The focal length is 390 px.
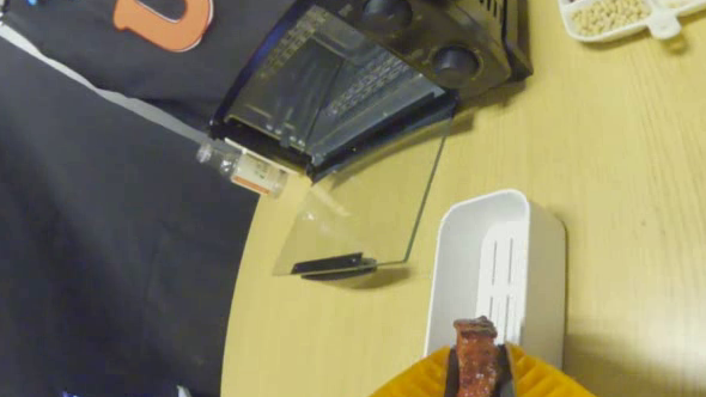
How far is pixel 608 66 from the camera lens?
231 mm

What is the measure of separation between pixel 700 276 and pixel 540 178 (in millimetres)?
143

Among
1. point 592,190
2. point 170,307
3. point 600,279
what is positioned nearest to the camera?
point 600,279

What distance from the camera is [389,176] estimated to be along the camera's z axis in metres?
0.431

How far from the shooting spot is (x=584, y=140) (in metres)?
0.225

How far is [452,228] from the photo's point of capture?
0.238 metres

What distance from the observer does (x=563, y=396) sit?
87 mm

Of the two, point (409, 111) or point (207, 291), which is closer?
point (409, 111)

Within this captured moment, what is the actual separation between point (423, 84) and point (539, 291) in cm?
28.0

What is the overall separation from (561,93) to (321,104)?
377 millimetres

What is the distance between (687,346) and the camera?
108 millimetres

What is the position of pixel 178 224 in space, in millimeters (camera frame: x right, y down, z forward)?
(-482, 75, 960)

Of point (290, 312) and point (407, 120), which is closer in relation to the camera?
point (407, 120)

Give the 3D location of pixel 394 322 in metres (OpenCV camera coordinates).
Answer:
(0.030, 0.119, 0.311)

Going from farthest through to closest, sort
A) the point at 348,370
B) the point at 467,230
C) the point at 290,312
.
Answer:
1. the point at 290,312
2. the point at 348,370
3. the point at 467,230

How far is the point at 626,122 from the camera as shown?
198mm

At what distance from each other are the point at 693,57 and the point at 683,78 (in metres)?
0.023

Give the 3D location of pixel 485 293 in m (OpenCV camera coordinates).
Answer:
(0.080, 0.069, 0.224)

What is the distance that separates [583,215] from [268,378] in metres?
0.500

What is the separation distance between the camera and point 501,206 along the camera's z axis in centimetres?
22.2

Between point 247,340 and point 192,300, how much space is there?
0.344m

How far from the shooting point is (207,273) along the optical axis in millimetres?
959

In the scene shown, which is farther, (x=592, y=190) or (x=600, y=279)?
(x=592, y=190)
